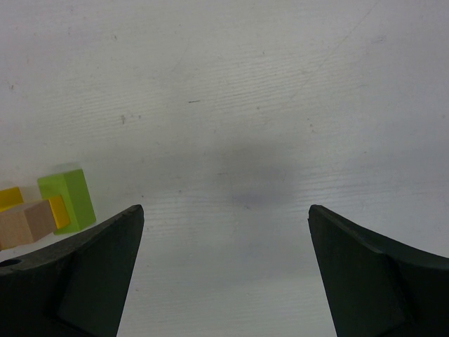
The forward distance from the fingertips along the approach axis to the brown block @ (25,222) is 1.2 cm.
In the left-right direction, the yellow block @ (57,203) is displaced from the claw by 13.3 cm to the left.
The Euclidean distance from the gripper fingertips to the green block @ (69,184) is 14.7 cm.
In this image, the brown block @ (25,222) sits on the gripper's left.
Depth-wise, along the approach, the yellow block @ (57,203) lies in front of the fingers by 3.6 cm.
